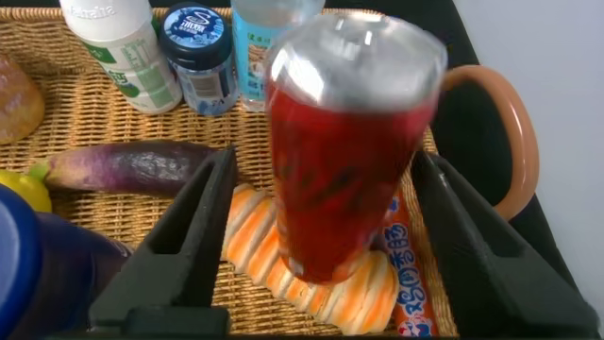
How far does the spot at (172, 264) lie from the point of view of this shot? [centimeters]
Roughly 7.3cm
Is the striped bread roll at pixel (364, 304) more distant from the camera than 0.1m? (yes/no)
Yes
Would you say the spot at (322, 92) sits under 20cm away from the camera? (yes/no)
Yes
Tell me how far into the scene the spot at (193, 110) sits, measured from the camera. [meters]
Roughly 0.286m
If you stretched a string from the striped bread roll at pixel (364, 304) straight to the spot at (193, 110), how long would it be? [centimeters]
Roughly 21.9cm
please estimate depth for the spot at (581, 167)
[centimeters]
Roughly 27.2cm
